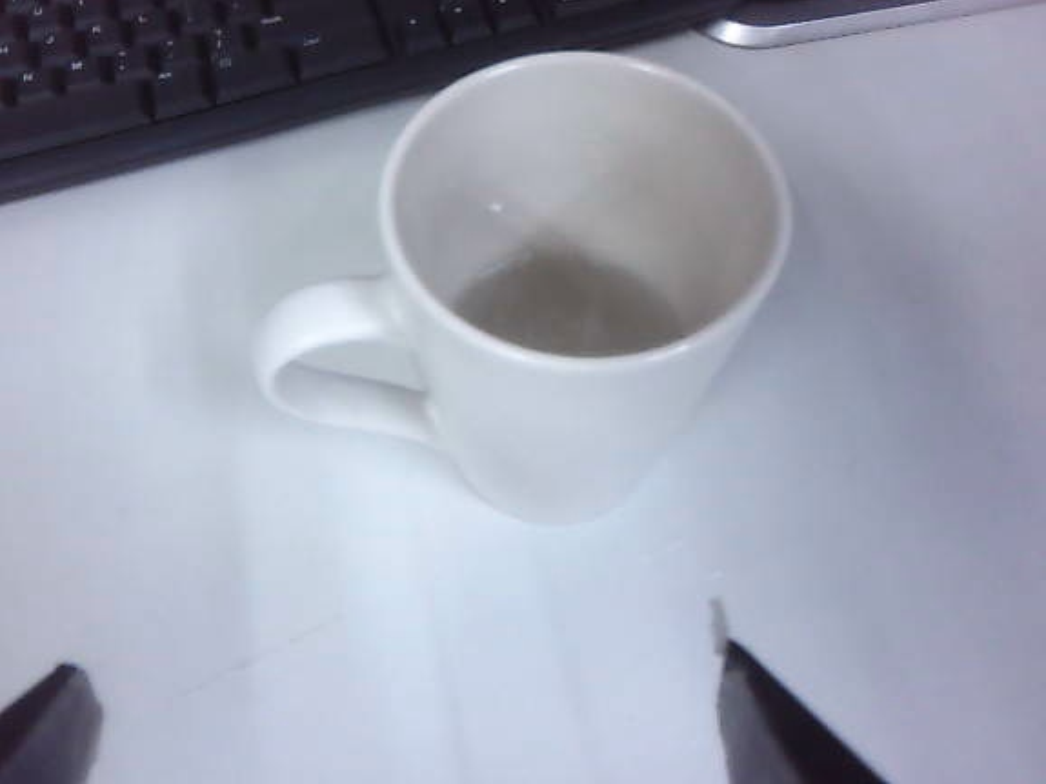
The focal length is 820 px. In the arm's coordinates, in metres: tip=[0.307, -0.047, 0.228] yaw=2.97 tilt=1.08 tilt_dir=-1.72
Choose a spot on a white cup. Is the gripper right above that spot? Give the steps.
White cup: at (583, 293)
Spot straight below the gripper: below the picture
Error right in the picture ≈ 0.036 m
Error up in the picture ≈ 0.136 m
Picture right, in the arm's axes = (cos(yaw), sin(yaw)) = (cos(2.97), sin(2.97)) = (-0.985, 0.171)
Picture up, in the arm's axes = (-sin(yaw), cos(yaw)) = (-0.171, -0.985)
Move = error right × picture right + error up × picture up = 0.036 × (-0.985, 0.171) + 0.136 × (-0.171, -0.985) = (-0.059, -0.128) m
Goal = tip + move = (0.307, -0.047) + (-0.059, -0.128) = (0.248, -0.175) m
Distance to move = √((-0.059)² + (-0.128)²) = 0.141 m
Lined up (within 0.02 m)? 0.141 ≥ 0.02, so no
